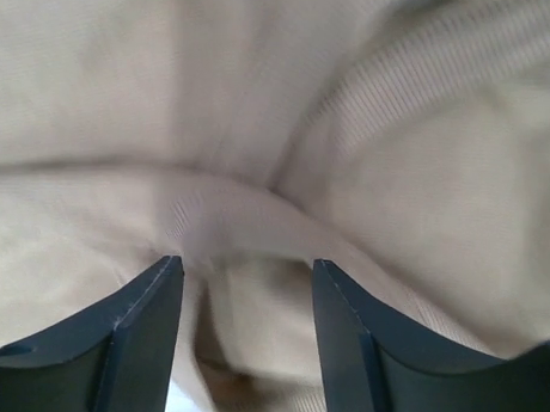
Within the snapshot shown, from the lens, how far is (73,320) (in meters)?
0.089

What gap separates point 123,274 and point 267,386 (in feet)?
0.246

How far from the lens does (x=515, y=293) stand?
0.629ft

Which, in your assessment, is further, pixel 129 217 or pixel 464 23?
pixel 129 217

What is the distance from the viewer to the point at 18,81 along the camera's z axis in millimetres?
178

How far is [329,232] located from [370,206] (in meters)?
0.021

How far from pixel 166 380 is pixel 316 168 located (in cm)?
9.4

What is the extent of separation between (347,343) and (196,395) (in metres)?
0.106

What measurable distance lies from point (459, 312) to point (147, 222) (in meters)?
0.133

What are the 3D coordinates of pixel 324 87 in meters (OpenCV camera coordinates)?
(0.017, -0.041, 0.163)

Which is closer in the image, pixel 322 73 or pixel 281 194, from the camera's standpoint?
pixel 322 73

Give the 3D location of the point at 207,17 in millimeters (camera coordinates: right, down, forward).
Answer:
(-24, -66, 162)

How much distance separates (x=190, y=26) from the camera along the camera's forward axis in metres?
0.164

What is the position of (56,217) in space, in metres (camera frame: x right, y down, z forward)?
(-0.090, 0.005, 0.188)

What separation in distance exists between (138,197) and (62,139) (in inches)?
1.67

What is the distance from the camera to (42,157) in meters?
0.189

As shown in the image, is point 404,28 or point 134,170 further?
point 134,170

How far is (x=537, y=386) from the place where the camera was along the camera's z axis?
0.038 m

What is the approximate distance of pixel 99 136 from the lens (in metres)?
0.183

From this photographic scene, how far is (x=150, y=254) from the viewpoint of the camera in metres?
0.182

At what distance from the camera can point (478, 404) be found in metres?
0.047
